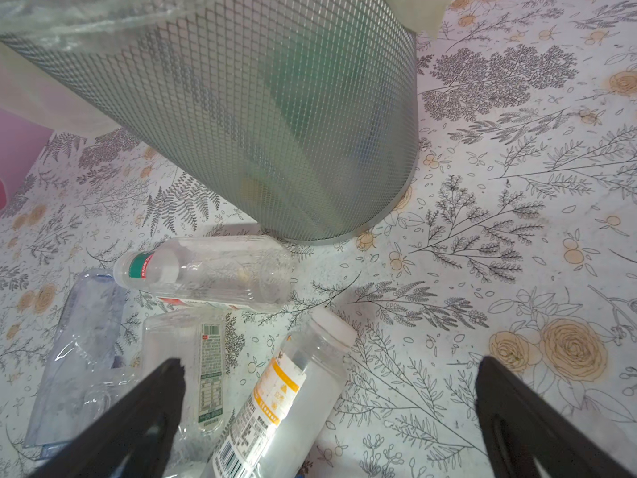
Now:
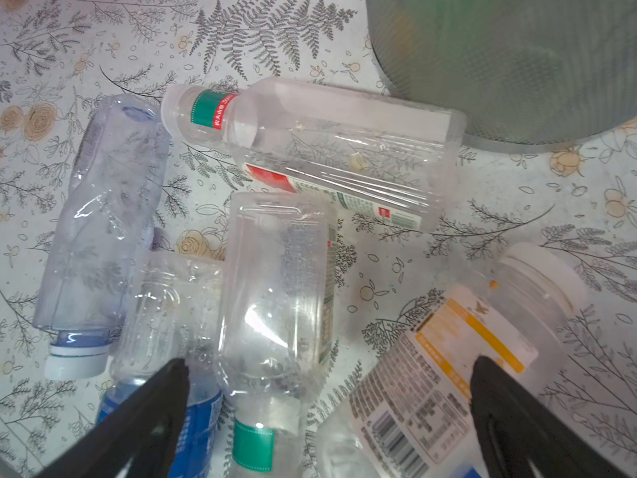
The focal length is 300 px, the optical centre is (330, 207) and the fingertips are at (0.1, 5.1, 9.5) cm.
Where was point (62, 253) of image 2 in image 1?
[44, 390]
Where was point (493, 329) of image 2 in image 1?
[284, 368]
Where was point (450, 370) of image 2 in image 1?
[260, 401]
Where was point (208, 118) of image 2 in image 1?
[138, 272]
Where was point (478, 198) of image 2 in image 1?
[316, 279]
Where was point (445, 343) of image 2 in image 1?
[262, 386]
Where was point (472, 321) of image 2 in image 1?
[275, 367]
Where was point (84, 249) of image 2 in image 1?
[68, 386]
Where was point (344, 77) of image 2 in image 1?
[235, 218]
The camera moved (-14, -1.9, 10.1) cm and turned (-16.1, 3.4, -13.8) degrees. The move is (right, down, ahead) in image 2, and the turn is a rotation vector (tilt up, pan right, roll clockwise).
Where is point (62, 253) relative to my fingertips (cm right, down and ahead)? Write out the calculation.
Match in image 1: (44, 390)
Lens distortion: small
With the camera's turn undone = (44, 390) rotated by (16.1, -3.4, 13.8) degrees = (12, 228)
Disparity in x = 12 − 62 = -50 px
Pixels from centre = 12 − 330 = -318 px
Depth = (focal length × move right − pixels from centre × move ahead) ÷ disparity = (300 × (-14) − (-318) × 10.1) ÷ (-50) = (-4200 − (-3211.8)) ÷ (-50) = -988.2 ÷ (-50) = 19.8 cm
Right of the camera ≈ -17.7 cm
Down from the camera ≈ 2.8 cm
From the fingertips = (right, down, depth) − fingertips = (-17.7, 2.8, 19.8) − (0.1, 5.1, 9.5) = (-17.8, -2.3, 10.3) cm
Between the fingers? no
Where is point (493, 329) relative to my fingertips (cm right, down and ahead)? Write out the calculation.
Match in image 1: (284, 368)
Lens distortion: small
With the camera's turn undone = (284, 368) rotated by (16.1, -3.4, 13.8) degrees = (246, 258)
Disparity in x = 246 − 493 = -247 px
Pixels from centre = 246 − 330 = -84 px
Depth = (focal length × move right − pixels from centre × move ahead) ÷ disparity = (300 × (-14) − (-84) × 10.1) ÷ (-247) = (-4200 − (-848.4)) ÷ (-247) = -3351.6 ÷ (-247) = 13.6 cm
Right of the camera ≈ 7.4 cm
Down from the camera ≈ 5.2 cm
From the fingertips = (right, down, depth) − fingertips = (7.4, 5.2, 13.6) − (0.1, 5.1, 9.5) = (7.3, 0.1, 4.1) cm
Between the fingers? no
